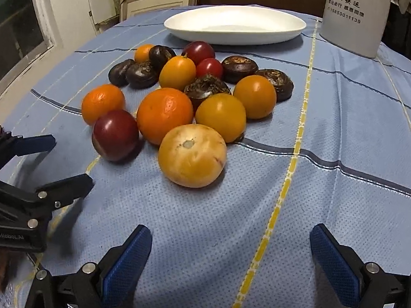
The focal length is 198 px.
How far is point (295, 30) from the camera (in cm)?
22.5
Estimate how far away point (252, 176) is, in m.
0.134
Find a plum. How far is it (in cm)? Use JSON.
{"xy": [115, 135], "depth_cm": 12.1}
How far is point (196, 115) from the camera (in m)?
0.137
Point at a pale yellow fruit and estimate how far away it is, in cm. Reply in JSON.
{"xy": [192, 155], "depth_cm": 11.0}
